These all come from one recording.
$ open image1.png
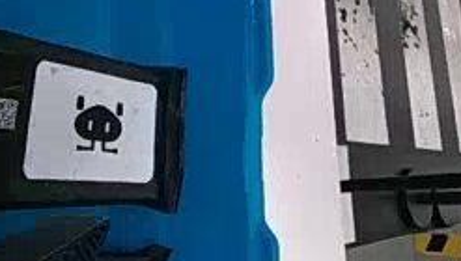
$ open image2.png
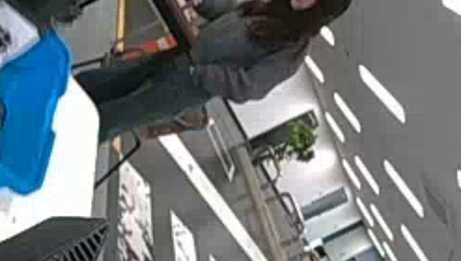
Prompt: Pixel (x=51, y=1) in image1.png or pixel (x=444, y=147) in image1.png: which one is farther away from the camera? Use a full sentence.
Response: Of pixel (x=51, y=1) in image1.png and pixel (x=444, y=147) in image1.png, the one farther from the camera is pixel (x=444, y=147) in image1.png.

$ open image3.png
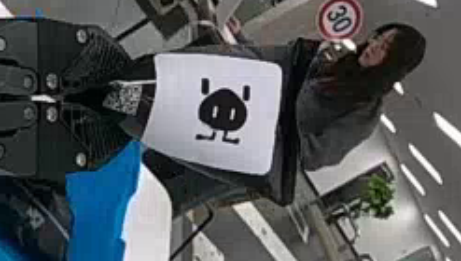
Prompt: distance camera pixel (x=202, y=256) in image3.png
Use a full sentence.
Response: Pixel (x=202, y=256) in image3.png has a depth from the camera of 2.74 metres.

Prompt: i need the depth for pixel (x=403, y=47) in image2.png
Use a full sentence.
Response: Along the camera's viewing axis, pixel (x=403, y=47) in image2.png is 4.11 metres out.

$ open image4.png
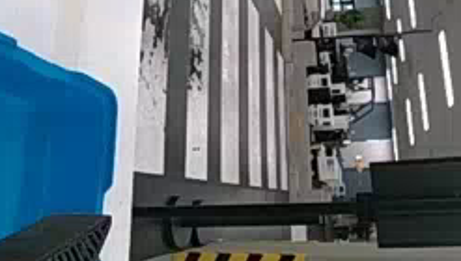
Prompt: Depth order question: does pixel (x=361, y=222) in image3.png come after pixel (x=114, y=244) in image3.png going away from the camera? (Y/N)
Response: Y.

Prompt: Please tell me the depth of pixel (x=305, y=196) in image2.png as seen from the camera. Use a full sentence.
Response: The estimated depth of pixel (x=305, y=196) in image2.png from the camera is 8.64 metres.

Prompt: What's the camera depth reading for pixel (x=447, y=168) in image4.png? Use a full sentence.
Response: The estimated depth of pixel (x=447, y=168) in image4.png from the camera is 1.49 metres.

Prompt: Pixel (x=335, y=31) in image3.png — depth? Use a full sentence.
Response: Along the camera's viewing axis, pixel (x=335, y=31) in image3.png is 3.75 metres out.

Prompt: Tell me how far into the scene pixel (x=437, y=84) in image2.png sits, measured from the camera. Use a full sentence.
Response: The range from the camera to pixel (x=437, y=84) in image2.png is 3.83 metres.

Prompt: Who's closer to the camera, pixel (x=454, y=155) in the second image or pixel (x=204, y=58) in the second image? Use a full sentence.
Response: Of pixel (x=454, y=155) in the second image and pixel (x=204, y=58) in the second image, the one in front from the camera's view is pixel (x=204, y=58) in the second image.

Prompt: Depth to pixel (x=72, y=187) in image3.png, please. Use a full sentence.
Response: The scene depth at pixel (x=72, y=187) in image3.png is 0.57 metres.

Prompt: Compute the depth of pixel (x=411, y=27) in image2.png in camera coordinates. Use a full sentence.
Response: From where the picture was taken, pixel (x=411, y=27) in image2.png is about 3.76 metres away.

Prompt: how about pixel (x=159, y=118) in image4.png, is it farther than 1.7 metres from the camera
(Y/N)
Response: Y.

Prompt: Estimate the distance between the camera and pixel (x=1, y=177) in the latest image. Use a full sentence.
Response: The scene depth at pixel (x=1, y=177) in the latest image is 0.44 metres.

